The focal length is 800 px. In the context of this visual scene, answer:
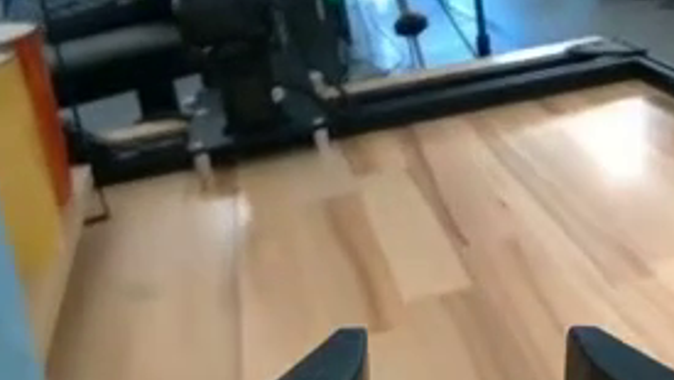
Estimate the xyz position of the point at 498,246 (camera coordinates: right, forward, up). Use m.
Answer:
(0.101, 0.489, -0.035)

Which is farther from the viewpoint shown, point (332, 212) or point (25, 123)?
point (332, 212)

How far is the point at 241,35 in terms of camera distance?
693 millimetres

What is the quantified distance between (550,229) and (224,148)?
0.32m

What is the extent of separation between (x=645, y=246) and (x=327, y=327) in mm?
193

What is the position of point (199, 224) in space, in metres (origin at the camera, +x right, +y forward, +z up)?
(-0.101, 0.608, -0.026)

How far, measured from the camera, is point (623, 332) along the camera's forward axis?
382 millimetres

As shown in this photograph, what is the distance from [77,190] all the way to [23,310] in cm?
26.3

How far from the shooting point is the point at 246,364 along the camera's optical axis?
1.375 ft

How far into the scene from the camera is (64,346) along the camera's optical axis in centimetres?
47.0

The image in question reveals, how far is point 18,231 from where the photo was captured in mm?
458

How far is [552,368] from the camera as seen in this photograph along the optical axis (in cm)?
36.6

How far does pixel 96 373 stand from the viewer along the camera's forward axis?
43.6 centimetres

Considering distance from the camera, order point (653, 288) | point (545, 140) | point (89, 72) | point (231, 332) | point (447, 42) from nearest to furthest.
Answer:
point (653, 288)
point (231, 332)
point (545, 140)
point (89, 72)
point (447, 42)

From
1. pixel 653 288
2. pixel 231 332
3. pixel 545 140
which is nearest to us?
pixel 653 288

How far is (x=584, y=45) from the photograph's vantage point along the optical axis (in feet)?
2.67

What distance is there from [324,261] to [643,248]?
0.647ft

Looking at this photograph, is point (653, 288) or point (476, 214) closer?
point (653, 288)

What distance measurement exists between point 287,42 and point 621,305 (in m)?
0.43

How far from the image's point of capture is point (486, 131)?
69.2 centimetres

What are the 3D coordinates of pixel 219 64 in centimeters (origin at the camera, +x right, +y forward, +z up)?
(-10.1, 71.2, 10.9)

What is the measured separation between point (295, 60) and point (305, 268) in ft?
0.95

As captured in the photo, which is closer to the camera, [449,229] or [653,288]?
[653,288]
